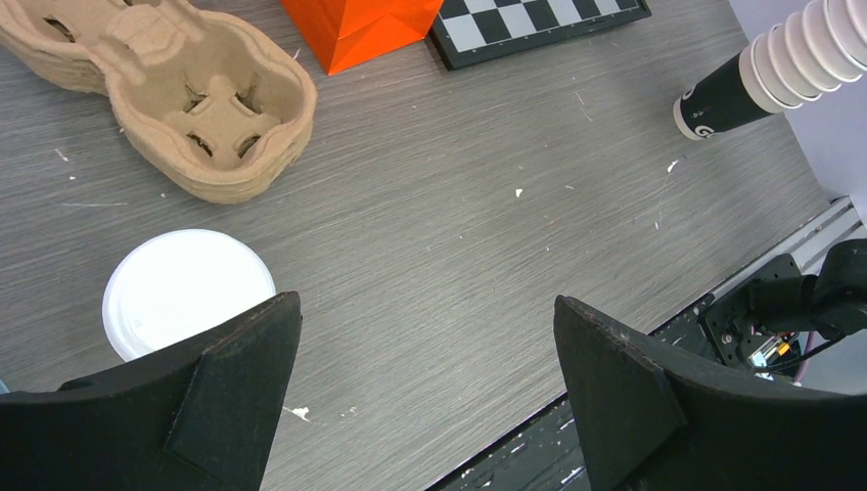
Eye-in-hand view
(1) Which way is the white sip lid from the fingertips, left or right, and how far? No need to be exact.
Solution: 14 cm left
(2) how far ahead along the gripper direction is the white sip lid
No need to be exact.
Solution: 7 cm
